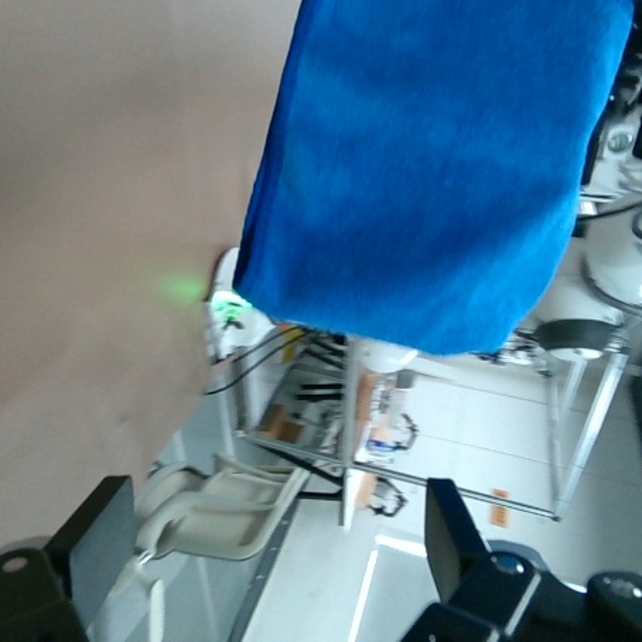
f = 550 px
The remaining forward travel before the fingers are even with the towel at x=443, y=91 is 5 cm.
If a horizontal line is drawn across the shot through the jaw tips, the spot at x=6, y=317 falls above it.
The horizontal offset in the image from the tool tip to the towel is 6 cm right.
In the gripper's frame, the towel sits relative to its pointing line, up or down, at 14 cm up.
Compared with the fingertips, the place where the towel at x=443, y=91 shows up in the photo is higher.
